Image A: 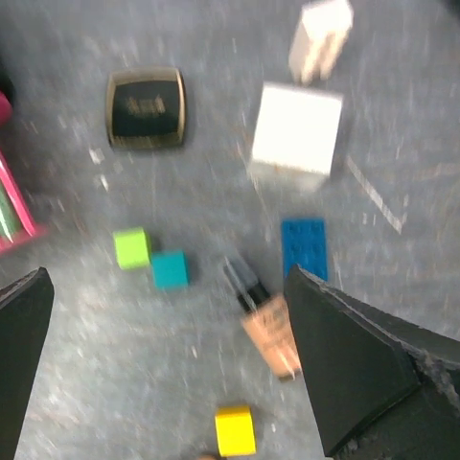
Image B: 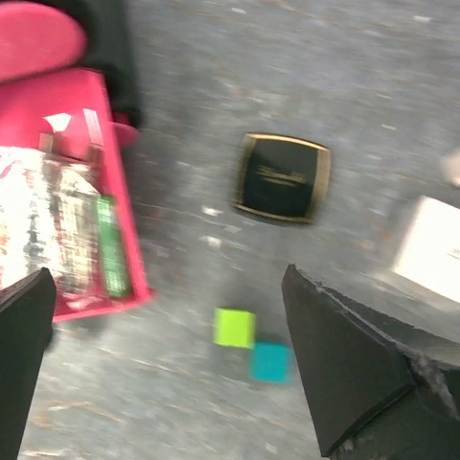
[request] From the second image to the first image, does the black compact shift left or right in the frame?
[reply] Left.
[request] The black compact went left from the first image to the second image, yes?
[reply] No.
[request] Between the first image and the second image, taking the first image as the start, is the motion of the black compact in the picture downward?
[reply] Yes.
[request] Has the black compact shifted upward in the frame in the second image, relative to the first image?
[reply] No.
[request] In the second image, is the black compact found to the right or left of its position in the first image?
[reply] Right.
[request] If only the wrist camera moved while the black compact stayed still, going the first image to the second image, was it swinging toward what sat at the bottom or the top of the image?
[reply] The top.
